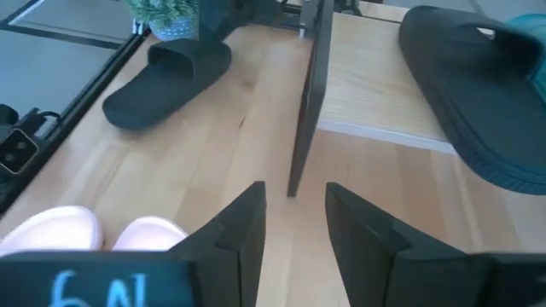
If I'm looking through this camera, how far away is the surface at x=469, y=66?
A: 15.5 inches
B: 10.4 inches
Answer: B
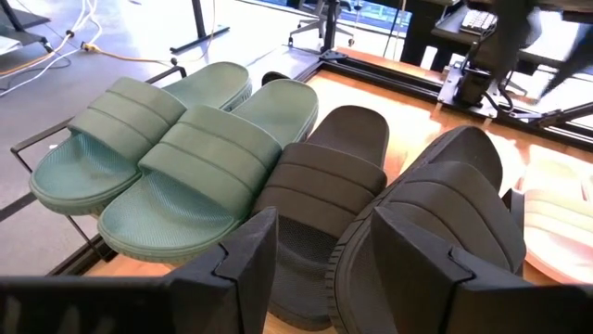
If I'm looking through this camera, how far away is the surface at x=66, y=47?
A: 140.7 inches
B: 49.3 inches
C: 99.2 inches
D: 69.9 inches
Answer: C
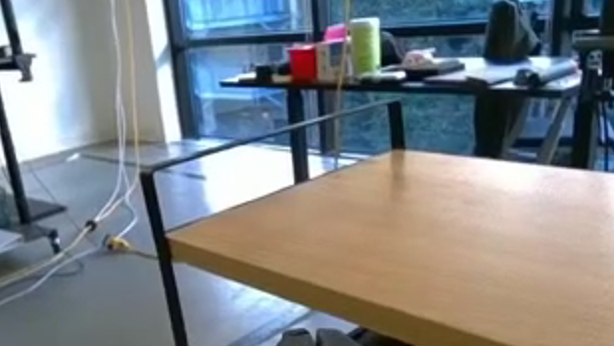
If I'm looking through this camera, how far away is the surface at x=448, y=28?
A: 261.8 inches
B: 150.9 inches
Answer: B
